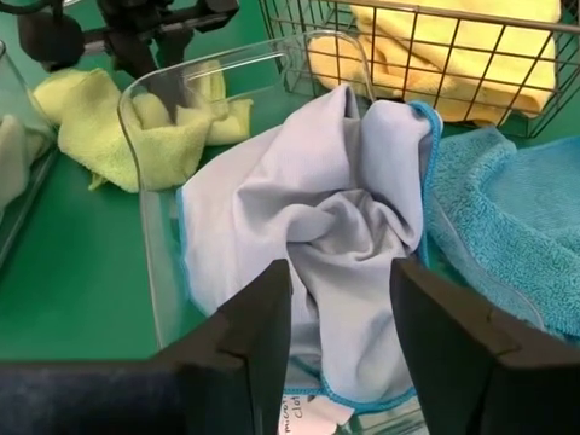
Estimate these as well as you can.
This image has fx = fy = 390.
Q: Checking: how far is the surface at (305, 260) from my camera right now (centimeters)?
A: 23.4 cm
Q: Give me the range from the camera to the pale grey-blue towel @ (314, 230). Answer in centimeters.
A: 23.4 cm
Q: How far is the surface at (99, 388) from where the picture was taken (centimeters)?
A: 3.6 cm
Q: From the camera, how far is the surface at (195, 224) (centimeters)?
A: 27.3 cm
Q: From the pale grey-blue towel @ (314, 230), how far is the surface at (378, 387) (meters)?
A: 0.096 m
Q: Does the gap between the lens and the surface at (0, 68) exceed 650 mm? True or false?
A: false
